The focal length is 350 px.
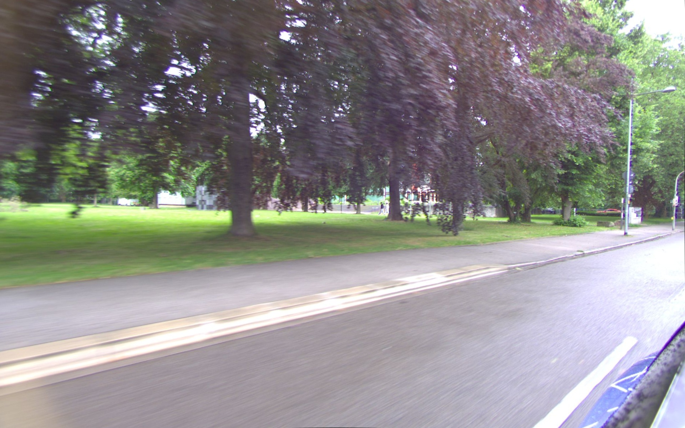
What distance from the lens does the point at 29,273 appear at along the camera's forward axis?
6088mm

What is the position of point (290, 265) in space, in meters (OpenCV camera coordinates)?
(-1.02, 1.16, 7.67)

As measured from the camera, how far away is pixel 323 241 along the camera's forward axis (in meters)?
11.8

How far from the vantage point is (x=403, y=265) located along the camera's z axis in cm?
817

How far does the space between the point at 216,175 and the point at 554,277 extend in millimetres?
12787

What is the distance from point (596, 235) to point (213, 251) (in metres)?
21.6

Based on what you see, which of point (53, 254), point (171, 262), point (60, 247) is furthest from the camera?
point (60, 247)

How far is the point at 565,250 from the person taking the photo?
13.2 meters

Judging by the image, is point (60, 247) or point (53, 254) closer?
point (53, 254)

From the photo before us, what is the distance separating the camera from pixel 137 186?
46853 mm

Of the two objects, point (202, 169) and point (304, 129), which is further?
point (202, 169)

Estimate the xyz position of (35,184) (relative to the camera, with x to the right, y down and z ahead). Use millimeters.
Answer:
(-5756, -463, 6744)

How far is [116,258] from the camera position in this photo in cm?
803

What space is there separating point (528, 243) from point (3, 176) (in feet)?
58.0

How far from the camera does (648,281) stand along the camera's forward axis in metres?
7.67

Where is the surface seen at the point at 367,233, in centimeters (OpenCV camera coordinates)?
(130, 98, 1561)

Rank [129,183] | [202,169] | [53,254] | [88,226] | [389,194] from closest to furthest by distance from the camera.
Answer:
[53,254]
[202,169]
[88,226]
[389,194]
[129,183]

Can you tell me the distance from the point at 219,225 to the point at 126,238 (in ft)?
18.9

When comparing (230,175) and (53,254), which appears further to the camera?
(230,175)

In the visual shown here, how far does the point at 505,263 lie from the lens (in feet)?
30.6

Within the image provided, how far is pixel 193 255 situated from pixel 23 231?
32.2ft

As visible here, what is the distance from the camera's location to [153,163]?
8.05 m

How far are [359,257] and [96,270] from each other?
220 inches
